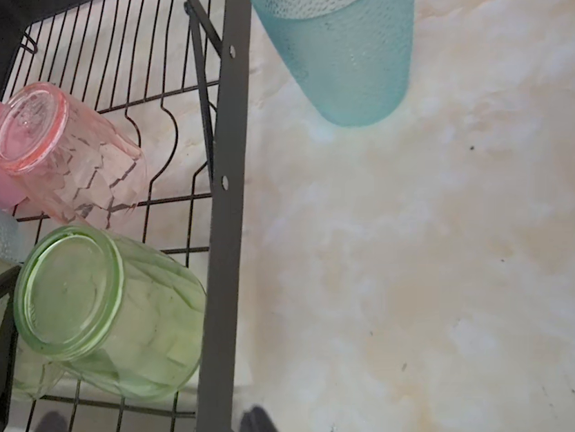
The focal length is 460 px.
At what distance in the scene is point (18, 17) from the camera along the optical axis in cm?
45.2

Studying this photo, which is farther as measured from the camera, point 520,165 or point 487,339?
point 520,165

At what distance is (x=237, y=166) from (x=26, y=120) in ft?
0.462

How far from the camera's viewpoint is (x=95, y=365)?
0.208 metres

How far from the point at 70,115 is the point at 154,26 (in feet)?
0.630

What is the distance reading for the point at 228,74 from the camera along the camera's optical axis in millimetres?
305

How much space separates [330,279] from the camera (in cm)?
29.8

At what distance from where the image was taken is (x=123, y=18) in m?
0.441

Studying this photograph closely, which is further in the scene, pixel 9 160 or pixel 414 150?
pixel 414 150

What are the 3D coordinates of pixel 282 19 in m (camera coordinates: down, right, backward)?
(-0.090, -0.003, -0.229)

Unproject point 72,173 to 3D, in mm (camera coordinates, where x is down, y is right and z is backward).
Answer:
(-25, -136, -272)

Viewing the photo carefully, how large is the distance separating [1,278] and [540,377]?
0.877 ft

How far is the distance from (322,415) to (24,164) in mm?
215

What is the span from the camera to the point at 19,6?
0.444 metres

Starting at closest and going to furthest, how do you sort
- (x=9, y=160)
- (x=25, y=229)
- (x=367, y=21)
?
(x=367, y=21) < (x=9, y=160) < (x=25, y=229)

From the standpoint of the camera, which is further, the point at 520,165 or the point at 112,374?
the point at 520,165

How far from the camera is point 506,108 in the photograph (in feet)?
1.020

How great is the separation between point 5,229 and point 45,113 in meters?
0.124

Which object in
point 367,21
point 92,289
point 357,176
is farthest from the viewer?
point 357,176

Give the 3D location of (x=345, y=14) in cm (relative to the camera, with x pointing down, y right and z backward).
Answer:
(-8.8, 2.5, -22.5)

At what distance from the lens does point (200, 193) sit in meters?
0.323

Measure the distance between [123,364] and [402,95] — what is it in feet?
0.752

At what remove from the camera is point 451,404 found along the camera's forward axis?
0.264 metres
